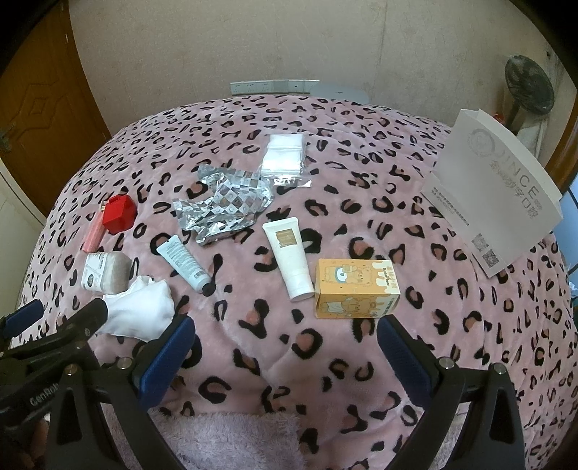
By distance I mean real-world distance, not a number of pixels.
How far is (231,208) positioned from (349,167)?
212mm

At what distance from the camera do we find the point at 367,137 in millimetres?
422

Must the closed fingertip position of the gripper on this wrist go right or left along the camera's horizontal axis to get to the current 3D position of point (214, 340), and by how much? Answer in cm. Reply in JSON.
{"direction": "left", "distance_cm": 7.8}

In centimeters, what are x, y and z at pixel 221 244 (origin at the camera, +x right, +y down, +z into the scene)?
(-8.0, -0.8, 27.6)

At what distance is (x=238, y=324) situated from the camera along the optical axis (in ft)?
0.73

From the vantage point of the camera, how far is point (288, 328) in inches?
8.85

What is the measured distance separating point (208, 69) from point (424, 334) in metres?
1.47

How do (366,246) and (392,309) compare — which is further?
(366,246)

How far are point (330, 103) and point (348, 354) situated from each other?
0.60m

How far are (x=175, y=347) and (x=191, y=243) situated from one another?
0.22 metres

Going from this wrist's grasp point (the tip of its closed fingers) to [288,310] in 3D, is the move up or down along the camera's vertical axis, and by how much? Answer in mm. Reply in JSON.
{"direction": "down", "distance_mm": 29}

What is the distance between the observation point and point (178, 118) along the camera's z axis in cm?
53.1

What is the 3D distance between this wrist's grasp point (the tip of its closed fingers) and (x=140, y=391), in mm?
92

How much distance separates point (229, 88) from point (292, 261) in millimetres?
1287

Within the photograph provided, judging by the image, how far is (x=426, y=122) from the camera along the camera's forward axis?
1.606 ft

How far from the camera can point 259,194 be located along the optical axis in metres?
0.30

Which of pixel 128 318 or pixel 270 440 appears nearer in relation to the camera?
pixel 270 440

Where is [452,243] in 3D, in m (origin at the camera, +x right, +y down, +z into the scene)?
(0.257, -0.010, 0.271)

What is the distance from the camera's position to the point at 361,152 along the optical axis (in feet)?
1.26

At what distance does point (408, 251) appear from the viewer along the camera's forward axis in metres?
0.27

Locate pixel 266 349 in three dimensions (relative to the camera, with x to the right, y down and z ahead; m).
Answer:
(-0.018, 0.102, 0.213)

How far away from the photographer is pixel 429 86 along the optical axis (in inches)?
31.78

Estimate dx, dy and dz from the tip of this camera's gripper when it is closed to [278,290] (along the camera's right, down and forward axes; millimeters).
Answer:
(-8, 8, 116)

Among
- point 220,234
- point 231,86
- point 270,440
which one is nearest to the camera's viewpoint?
point 270,440

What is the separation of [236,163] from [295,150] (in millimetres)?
108

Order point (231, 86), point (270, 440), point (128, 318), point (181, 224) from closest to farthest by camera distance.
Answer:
point (270, 440) → point (128, 318) → point (181, 224) → point (231, 86)

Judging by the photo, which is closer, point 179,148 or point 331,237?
point 331,237
